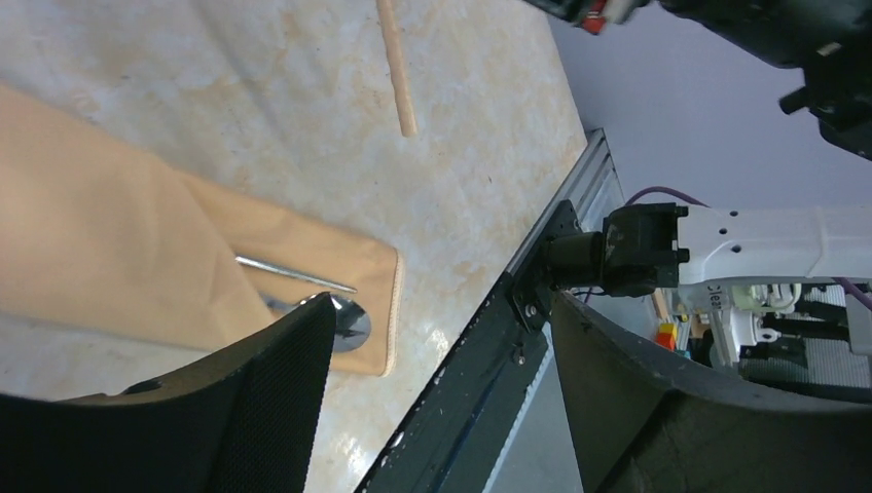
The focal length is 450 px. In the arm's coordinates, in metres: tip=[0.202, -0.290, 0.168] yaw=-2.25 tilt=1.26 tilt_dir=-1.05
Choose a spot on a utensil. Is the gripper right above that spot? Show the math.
Utensil: at (353, 318)
Going straight down, the gripper lands at: (236, 320)
Gap right in the image ≈ 0.059 m
Gap up in the image ≈ 0.003 m
Image right, in the arm's axes = (cos(yaw), sin(yaw)) = (cos(-2.25), sin(-2.25)) = (-0.628, -0.778)
Image up, in the arm's axes = (-sin(yaw), cos(yaw)) = (0.778, -0.628)
Move = gap right × image right + gap up × image up = 0.059 × (-0.628, -0.778) + 0.003 × (0.778, -0.628) = (-0.035, -0.048) m
Goal = tip + move = (0.202, -0.290) + (-0.035, -0.048) = (0.167, -0.338) m
Distance to move = √((-0.035)² + (-0.048)²) = 0.059 m
Lined up (within 0.02 m)? 0.059 ≥ 0.02, so no
